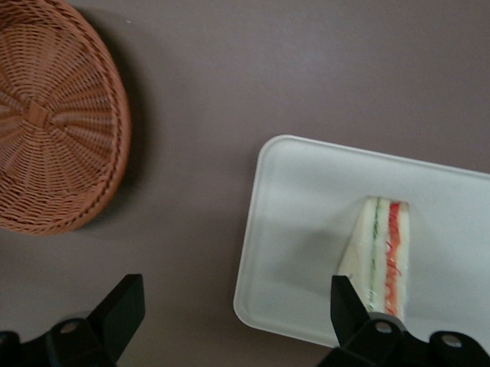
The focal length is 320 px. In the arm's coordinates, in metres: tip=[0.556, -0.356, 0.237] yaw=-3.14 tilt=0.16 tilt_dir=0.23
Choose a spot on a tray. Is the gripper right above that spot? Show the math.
Tray: at (313, 184)
Where the gripper would land: (282, 182)
Gap right in the image ≈ 0.037 m
Gap up in the image ≈ -0.002 m
Image right, in the arm's axes = (cos(yaw), sin(yaw)) = (cos(-3.14), sin(-3.14)) = (-1.000, -0.002)
Image up, in the arm's axes = (-sin(yaw), cos(yaw)) = (0.002, -1.000)
Move = gap right · image right + gap up · image up = 0.037 · (-1.000, -0.002) + (-0.002) · (0.002, -1.000) = (-0.037, 0.002) m
New position = tip + move = (0.556, -0.356) + (-0.037, 0.002) = (0.519, -0.354) m
Distance to move = √((-0.037)² + 0.002²) = 0.037 m
Lined up (within 0.02 m)? 0.037 ≥ 0.02, so no
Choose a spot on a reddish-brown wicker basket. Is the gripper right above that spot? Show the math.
Reddish-brown wicker basket: at (65, 115)
Where the gripper would land: (282, 182)
Gap right in the image ≈ -0.271 m
Gap up in the image ≈ 0.082 m
Image right, in the arm's axes = (cos(yaw), sin(yaw)) = (cos(-3.14), sin(-3.14)) = (-1.000, -0.002)
Image up, in the arm's axes = (-sin(yaw), cos(yaw)) = (0.002, -1.000)
Move = gap right · image right + gap up · image up = -0.271 · (-1.000, -0.002) + 0.082 · (0.002, -1.000) = (0.271, -0.081) m
New position = tip + move = (0.556, -0.356) + (0.271, -0.081) = (0.827, -0.437) m
Distance to move = √(0.271² + (-0.081)²) = 0.283 m
Lined up (within 0.02 m)? 0.283 ≥ 0.02, so no
